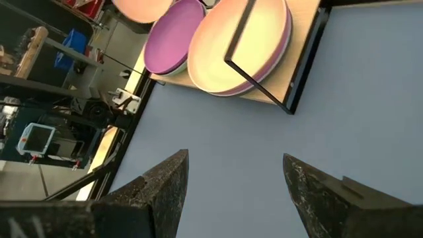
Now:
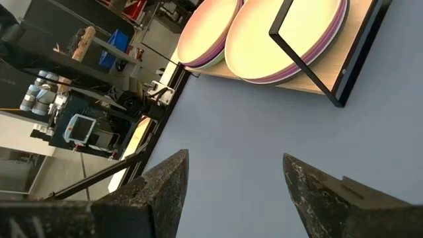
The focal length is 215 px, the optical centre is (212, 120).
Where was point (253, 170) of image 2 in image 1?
[220, 175]
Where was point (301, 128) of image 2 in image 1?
[260, 134]
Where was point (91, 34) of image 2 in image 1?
[43, 35]
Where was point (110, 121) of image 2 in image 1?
[71, 129]
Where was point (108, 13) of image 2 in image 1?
[61, 11]
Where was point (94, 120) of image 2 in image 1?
[52, 129]
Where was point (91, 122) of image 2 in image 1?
[50, 131]
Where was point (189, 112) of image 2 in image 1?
[156, 120]
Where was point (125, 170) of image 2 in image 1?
[93, 183]
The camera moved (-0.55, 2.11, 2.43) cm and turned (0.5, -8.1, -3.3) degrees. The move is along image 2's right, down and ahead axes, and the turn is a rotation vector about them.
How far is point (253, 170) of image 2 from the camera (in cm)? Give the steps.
Match in image 1: (220, 175)
Lens distortion: small
Corrected for the turn = (220, 175) rotated by (-0.5, 8.1, 3.3) degrees = (248, 179)
Disparity in y = 179 - 170 = 9 px, too small to triangulate
Depth by eye ~ 37.1 cm
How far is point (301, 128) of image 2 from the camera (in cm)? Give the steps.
Match in image 1: (260, 134)
Lens distortion: small
Corrected for the turn = (260, 134) rotated by (-0.5, 8.1, 3.3) degrees = (292, 140)
Disparity in y = 140 - 128 = 12 px
Pixels from centre = 140 - 120 = 20 px
Depth = (focal length * move down - pixels from centre * move ahead) / disparity = (215 * 2.11 - 20 * 2.43) / 12 = (453.65 - 48.6) / 12 = 405.05 / 12 = 33.8 cm
